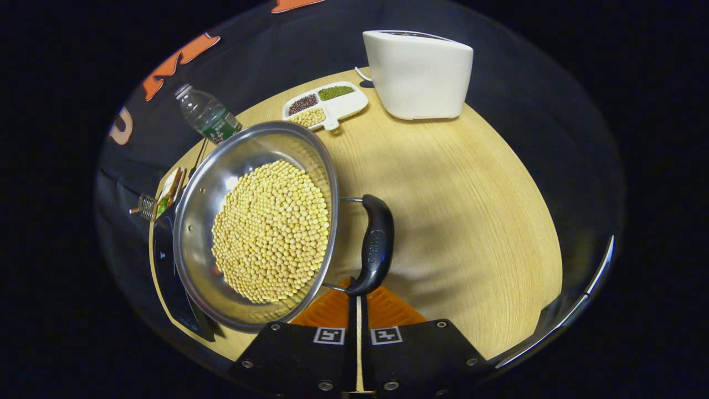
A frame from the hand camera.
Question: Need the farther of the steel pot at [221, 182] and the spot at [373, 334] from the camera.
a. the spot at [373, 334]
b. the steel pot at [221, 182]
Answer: b.

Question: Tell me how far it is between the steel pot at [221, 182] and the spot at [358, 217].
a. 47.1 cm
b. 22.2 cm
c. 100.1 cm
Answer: b.

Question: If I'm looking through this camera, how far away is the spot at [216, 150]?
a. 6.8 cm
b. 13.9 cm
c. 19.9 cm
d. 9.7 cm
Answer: c.

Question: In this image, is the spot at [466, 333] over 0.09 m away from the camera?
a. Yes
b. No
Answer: a.

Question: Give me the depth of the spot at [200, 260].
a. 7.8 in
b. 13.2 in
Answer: a.

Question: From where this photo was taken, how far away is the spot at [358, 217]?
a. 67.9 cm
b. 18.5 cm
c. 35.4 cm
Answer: b.

